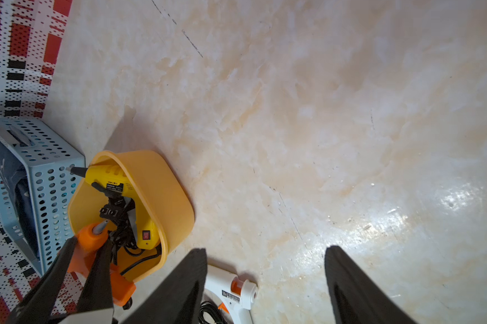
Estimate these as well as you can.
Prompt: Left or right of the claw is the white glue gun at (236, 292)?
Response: left

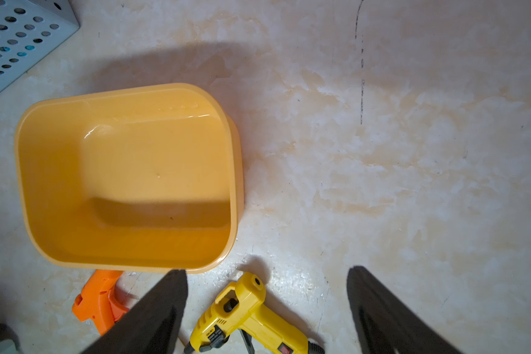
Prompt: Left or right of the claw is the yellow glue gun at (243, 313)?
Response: left

